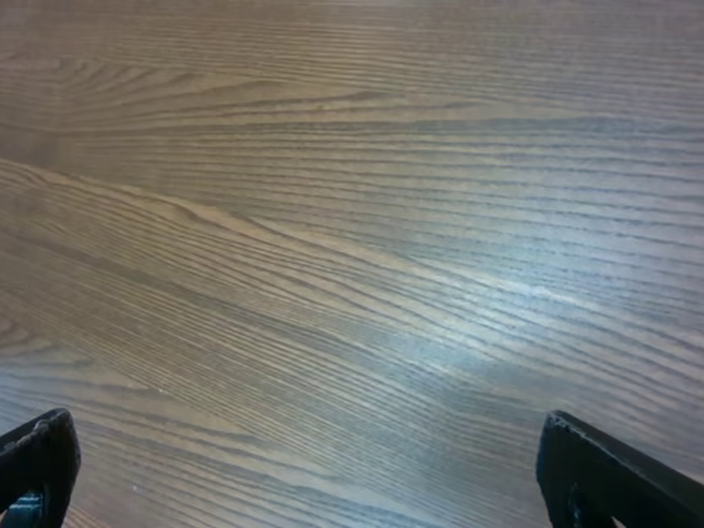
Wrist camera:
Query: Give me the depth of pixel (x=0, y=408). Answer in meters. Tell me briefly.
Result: The depth is 0.436 metres.
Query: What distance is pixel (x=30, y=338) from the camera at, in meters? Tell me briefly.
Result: 0.438 metres or so.
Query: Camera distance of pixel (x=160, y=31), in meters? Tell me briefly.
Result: I'd say 0.453 metres.
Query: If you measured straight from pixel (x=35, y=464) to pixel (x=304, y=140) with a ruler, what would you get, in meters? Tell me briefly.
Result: Just about 0.339 metres.
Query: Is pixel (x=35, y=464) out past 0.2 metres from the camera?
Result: no
